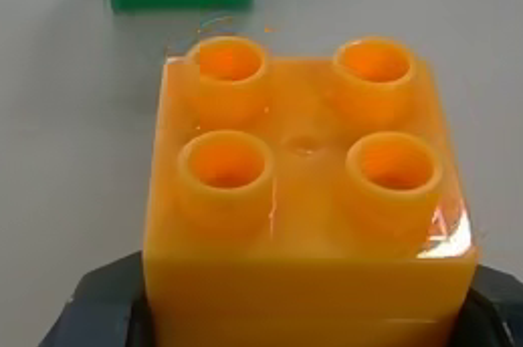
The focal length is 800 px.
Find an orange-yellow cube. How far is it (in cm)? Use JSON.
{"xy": [311, 249], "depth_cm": 7.6}
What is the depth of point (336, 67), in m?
0.09
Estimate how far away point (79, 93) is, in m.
0.17
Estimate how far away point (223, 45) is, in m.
0.10
